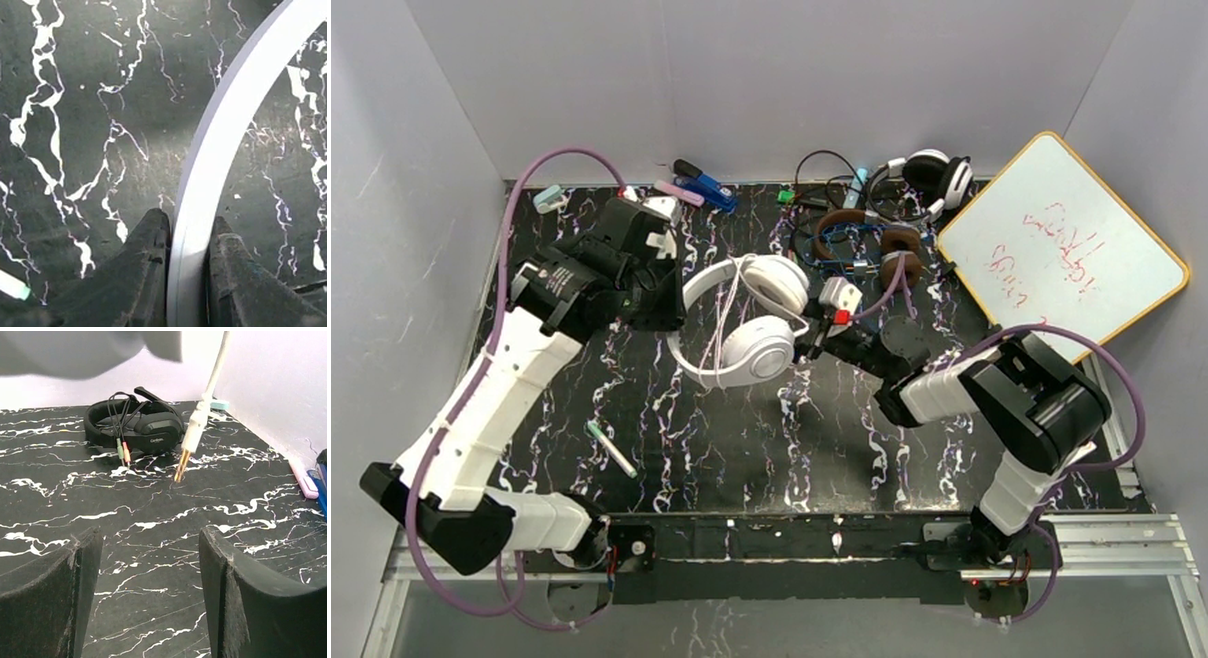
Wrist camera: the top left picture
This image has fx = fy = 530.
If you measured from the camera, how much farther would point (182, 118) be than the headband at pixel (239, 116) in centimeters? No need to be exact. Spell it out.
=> Thirty centimetres.
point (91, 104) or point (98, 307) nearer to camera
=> Point (98, 307).
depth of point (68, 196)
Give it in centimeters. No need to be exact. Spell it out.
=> Forty-one centimetres.
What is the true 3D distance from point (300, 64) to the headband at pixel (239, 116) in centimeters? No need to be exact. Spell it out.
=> Thirty-three centimetres.
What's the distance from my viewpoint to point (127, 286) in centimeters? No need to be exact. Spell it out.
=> Nine centimetres.
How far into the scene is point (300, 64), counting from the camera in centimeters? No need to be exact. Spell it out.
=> Forty-one centimetres.
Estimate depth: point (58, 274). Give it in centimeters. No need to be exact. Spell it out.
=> Forty-three centimetres.
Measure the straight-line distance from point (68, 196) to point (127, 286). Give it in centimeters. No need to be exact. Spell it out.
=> Thirty-three centimetres.
